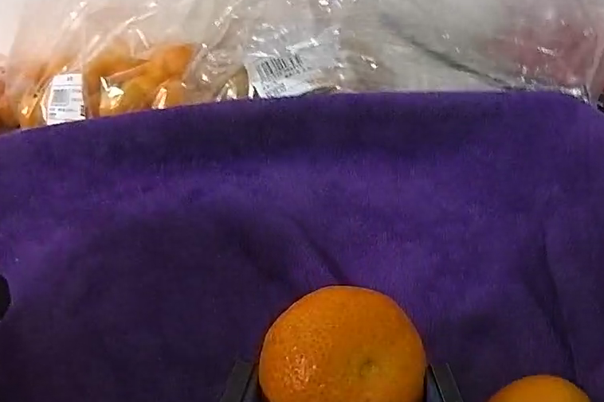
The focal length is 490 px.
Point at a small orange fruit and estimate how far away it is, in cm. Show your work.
Position in the image: (343, 357)
Edge pixels: (259, 363), (423, 378)
Size in pixels = √((423 − 259)² + (378 − 363)²) = 165 px
Real size ≈ 3.7 cm
Distance = focal length × real size ÷ size in pixels = 490 × 3.7 ÷ 165 = 11.0 cm
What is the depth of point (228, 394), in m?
0.100
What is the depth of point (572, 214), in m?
0.169
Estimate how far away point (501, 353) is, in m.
0.152
